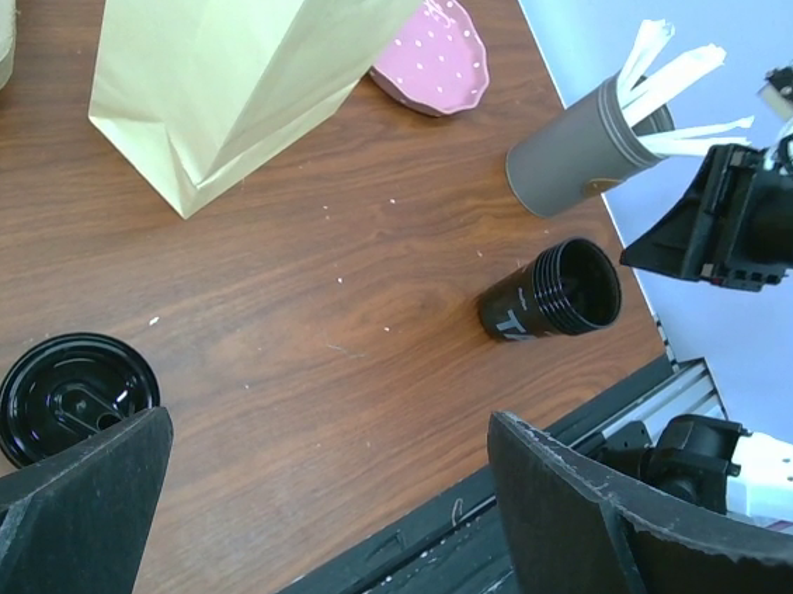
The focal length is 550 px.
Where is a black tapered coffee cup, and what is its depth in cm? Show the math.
Location: (546, 305)
Endpoints: (479, 312), (616, 275)
Span in pixels = √((616 − 479)² + (312 − 275)²) = 142 px
True span ≈ 13.7 cm
Distance = focal length × true span / span in pixels = 550 × 13.7 / 142 = 53.1 cm
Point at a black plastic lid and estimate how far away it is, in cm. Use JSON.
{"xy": [77, 382], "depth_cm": 34.0}
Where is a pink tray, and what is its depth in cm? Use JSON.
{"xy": [434, 66], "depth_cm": 64.4}
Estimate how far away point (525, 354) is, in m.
0.614
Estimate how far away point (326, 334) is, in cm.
49.2
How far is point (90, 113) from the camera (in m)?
0.426
